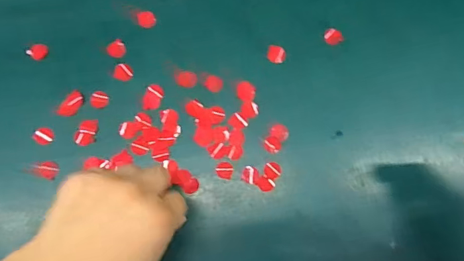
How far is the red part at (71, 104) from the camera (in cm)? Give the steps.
Endpoints: (80, 91), (60, 115)
True size ~ 2.9 cm
Size in pixels = sqrt((80 - 60)**2 + (115 - 91)**2) = 31 px
Focal length ~ 430 px
Depth = focal length * true size / size in pixels = 430 * 2.9 / 31 = 40.2 cm
